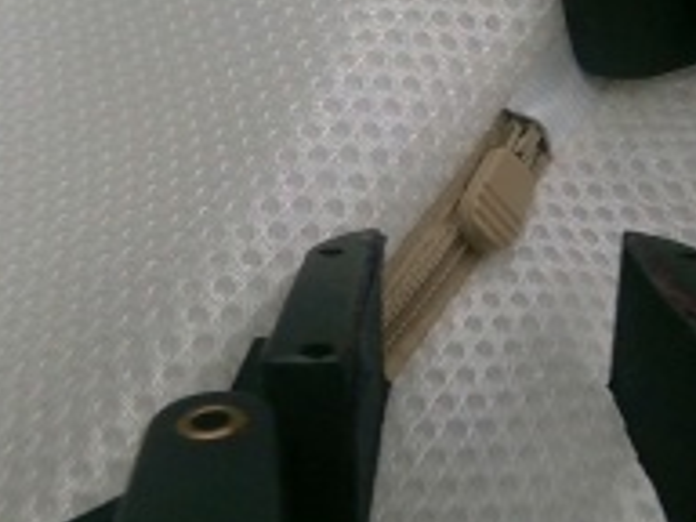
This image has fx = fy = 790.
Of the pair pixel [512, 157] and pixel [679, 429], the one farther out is pixel [512, 157].
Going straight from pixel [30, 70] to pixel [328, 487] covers 6 inches.
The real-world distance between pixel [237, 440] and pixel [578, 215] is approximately 3 inches.
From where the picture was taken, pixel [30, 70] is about 7 inches away.
